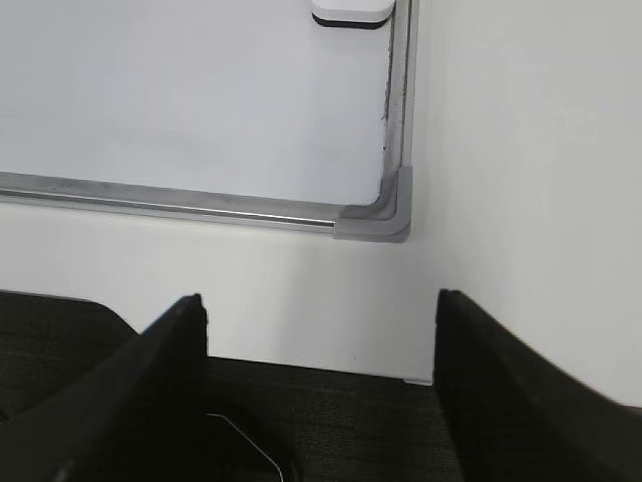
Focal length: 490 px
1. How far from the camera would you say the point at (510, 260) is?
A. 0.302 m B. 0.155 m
A.
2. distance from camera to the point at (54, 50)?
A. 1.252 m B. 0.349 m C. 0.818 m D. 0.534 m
B.
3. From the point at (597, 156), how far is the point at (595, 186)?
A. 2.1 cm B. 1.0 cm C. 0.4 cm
A.
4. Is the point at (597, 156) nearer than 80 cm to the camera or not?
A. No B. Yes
B.
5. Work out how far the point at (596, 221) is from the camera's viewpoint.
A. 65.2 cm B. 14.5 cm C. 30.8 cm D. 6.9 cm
C.
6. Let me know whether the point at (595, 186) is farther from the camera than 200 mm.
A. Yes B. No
A.
